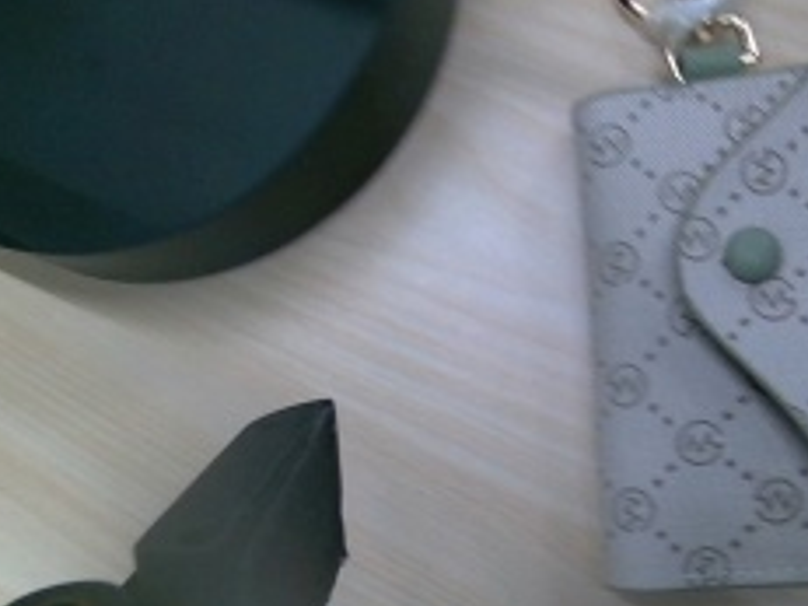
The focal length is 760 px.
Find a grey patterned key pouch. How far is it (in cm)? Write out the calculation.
Location: (757, 317)
Opposite edges: (740, 79), (777, 582)
Size in pixels = √((777 - 740)² + (582 - 79)²) = 504 px
Real size ≈ 9.8 cm
Distance from the camera = focal length · real size / size in pixels = 760 · 9.8 / 504 = 14.8 cm
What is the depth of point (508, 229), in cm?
17.5
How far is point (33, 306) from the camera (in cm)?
19.2
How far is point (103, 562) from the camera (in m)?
0.18
